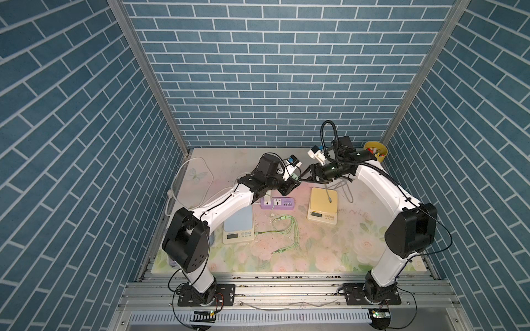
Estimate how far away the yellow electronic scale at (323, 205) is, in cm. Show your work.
True size: about 13.2 cm
Edges: (309, 203), (337, 207)
Apparent size = sqrt((337 - 309)^2 + (207 - 203)^2) = 28 px
Focal length: about 200 px
Depth = focal length * true size / apparent size = 200 * 13.2 / 28 = 94.3 cm
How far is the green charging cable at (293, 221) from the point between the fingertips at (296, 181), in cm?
21.4
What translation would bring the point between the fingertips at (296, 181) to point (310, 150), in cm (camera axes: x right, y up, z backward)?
4.8, 12.2, 3.8
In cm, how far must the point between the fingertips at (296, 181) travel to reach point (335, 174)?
17.1
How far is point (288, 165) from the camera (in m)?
0.73
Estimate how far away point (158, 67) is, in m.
0.89
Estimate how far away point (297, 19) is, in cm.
76.0
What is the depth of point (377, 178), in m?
0.56
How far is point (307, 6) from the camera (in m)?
0.72
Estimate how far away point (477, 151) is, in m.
0.67
